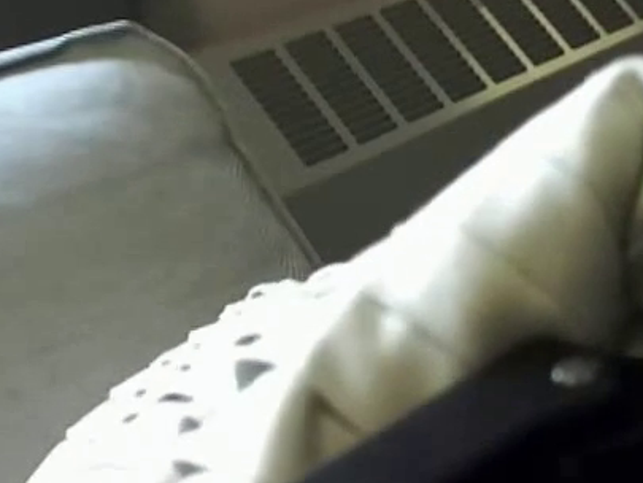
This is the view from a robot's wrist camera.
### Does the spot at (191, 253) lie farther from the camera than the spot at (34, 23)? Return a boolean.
False

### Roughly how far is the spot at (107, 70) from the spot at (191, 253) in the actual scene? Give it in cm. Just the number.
11.0

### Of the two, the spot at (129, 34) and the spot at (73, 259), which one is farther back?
spot at (129, 34)

